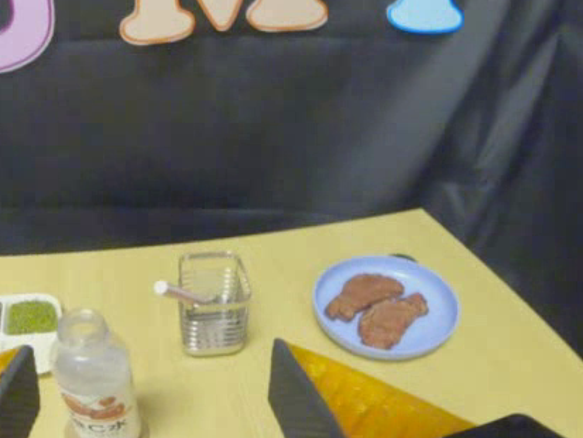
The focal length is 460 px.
bottle pixel: x=96, y=383
pixel x=184, y=174 z-depth: 77.1 cm.
pixel x=305, y=119 → pixel x=172, y=105 length: 23.7 cm.
can see the light blue plate: YES.
